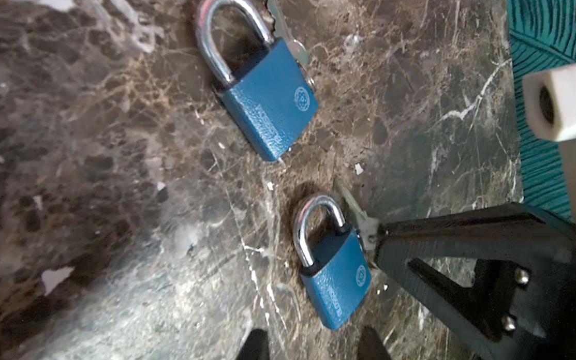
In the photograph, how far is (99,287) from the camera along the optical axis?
118 millimetres

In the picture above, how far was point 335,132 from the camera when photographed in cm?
18.9

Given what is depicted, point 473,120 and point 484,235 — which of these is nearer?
point 484,235

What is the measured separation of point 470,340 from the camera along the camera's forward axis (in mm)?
168

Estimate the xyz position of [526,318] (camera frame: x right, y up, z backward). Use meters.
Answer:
(0.108, -0.058, -0.156)

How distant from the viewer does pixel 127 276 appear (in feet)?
0.405

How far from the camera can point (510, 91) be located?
387 millimetres

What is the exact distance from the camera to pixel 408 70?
23.5 centimetres

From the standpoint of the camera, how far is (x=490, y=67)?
343 millimetres

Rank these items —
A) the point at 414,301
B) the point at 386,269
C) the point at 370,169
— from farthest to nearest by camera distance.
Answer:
the point at 414,301, the point at 370,169, the point at 386,269

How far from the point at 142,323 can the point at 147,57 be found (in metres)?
0.086

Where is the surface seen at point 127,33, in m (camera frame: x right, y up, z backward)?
(-0.053, 0.046, -0.116)

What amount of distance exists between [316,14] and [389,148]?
95mm

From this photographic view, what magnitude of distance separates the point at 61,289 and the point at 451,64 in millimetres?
293

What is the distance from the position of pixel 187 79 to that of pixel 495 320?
17.2cm

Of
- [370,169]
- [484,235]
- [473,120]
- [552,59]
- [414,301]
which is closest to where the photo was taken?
[484,235]

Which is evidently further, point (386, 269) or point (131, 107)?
point (386, 269)

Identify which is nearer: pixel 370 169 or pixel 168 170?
pixel 168 170

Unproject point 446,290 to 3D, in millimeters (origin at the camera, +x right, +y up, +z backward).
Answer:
(83, -53, -183)

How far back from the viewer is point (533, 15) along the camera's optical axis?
1.367 feet

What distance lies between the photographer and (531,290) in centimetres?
15.3

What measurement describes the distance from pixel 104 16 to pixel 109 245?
2.71 inches
